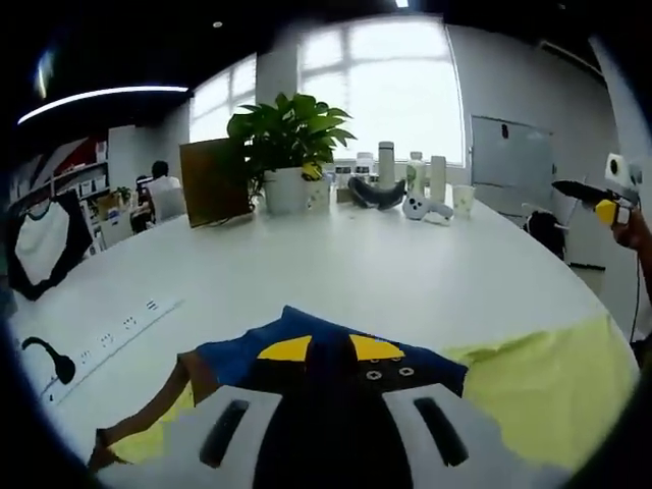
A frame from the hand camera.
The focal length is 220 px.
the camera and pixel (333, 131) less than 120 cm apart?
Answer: yes
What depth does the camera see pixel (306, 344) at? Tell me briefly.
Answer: Seen from the camera, pixel (306, 344) lies at a depth of 10.3 cm.
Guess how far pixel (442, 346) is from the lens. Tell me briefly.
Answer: The z-distance from the camera to pixel (442, 346) is 14.2 cm.
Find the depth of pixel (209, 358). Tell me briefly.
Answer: The z-distance from the camera to pixel (209, 358) is 12.8 cm.
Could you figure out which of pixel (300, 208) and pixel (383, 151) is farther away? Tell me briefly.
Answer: Depth comparison of pixel (300, 208) and pixel (383, 151): the farther is pixel (383, 151).
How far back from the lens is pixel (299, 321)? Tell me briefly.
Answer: The camera sees pixel (299, 321) at a depth of 16.7 cm.
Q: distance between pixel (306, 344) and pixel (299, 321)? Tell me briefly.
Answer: The real-world distance between pixel (306, 344) and pixel (299, 321) is approximately 6.6 cm.
